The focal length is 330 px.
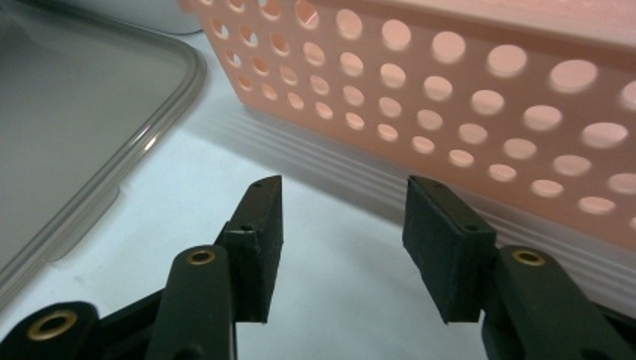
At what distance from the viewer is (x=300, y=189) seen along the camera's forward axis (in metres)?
0.152

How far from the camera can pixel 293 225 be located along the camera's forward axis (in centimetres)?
14.3

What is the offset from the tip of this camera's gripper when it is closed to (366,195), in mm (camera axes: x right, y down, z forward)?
(14, -2, 34)

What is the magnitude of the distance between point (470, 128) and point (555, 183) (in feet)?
0.114

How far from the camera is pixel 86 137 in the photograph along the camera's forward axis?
7.23 inches

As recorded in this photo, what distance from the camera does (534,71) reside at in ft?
0.266

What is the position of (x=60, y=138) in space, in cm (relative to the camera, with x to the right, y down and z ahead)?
(-14.7, -2.4, 18.5)

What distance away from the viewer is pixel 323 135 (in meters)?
0.166

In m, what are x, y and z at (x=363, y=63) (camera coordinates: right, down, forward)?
(0.016, -0.039, 0.109)

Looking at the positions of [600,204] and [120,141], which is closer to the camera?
[600,204]

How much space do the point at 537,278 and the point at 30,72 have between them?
300mm

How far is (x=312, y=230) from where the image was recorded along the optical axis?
141mm

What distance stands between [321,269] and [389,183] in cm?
4.9

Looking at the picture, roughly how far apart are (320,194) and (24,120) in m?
0.190

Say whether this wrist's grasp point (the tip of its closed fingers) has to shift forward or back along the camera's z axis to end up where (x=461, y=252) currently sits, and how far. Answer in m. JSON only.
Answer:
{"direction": "back", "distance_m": 0.042}

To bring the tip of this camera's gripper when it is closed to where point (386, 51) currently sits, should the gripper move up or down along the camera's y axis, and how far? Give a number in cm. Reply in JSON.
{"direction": "up", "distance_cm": 4.8}

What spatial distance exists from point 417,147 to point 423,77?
0.036 m

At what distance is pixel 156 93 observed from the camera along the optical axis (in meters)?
0.194

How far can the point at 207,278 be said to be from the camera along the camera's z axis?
6.1 cm

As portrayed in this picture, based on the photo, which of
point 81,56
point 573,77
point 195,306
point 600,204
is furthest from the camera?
point 81,56

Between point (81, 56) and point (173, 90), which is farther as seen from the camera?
point (81, 56)

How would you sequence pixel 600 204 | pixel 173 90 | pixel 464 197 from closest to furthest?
1. pixel 600 204
2. pixel 464 197
3. pixel 173 90

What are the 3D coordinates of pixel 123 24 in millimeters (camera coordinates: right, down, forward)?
(-138, -112, 232)

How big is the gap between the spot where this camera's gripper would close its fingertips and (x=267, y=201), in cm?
3.6

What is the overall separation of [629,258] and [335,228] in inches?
4.33

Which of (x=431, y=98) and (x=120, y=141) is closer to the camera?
(x=431, y=98)

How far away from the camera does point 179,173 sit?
0.164 m
